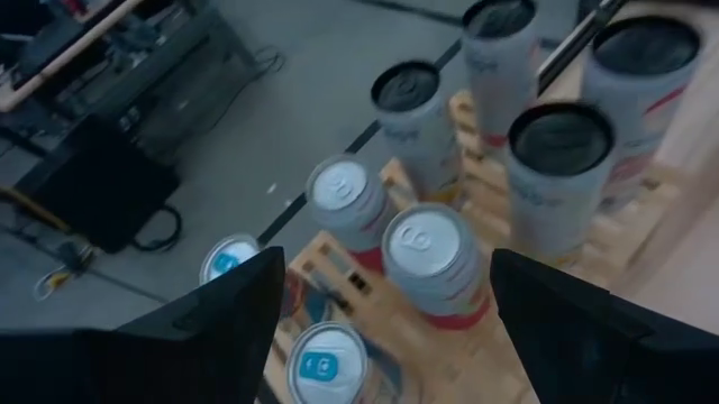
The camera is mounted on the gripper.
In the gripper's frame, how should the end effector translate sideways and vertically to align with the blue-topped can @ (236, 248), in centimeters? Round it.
left by 11 cm, down by 7 cm
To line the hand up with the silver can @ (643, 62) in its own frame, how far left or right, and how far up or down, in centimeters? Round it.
right by 15 cm, up by 6 cm
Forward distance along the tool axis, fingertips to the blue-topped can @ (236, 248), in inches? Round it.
roughly 6 in
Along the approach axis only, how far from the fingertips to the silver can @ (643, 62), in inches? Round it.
roughly 5 in
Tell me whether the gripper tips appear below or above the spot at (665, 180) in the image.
below
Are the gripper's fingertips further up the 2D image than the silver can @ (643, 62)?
no
